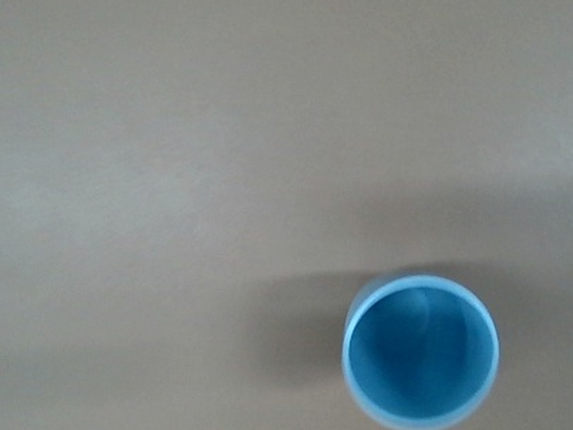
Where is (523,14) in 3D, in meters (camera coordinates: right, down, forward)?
(0.153, -0.128, 0.356)

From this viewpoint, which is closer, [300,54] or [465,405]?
[465,405]

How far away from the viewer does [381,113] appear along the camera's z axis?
0.361 meters

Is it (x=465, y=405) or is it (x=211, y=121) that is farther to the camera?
(x=211, y=121)

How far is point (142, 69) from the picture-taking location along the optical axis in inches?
14.45

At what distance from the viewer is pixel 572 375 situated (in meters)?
0.358

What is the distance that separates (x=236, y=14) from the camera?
36.4 cm

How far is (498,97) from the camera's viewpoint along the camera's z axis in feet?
1.174

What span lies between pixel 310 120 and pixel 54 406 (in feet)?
0.847

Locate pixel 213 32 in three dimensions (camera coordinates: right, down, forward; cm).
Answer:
(-4.5, -11.5, 36.5)

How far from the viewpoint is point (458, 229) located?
1.181ft

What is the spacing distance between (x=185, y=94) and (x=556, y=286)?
27.6 centimetres

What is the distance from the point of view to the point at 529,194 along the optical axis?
358mm

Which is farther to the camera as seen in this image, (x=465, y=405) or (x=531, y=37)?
(x=531, y=37)

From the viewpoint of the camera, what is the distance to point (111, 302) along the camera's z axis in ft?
1.215

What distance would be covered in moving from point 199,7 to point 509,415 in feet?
1.113

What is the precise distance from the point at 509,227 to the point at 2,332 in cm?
34.7

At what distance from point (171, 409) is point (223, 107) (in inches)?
8.04

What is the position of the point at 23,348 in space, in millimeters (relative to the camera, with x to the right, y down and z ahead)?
(-176, 90, 373)

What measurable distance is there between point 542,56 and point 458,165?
88 mm

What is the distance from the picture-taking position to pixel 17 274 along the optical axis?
1.222 feet
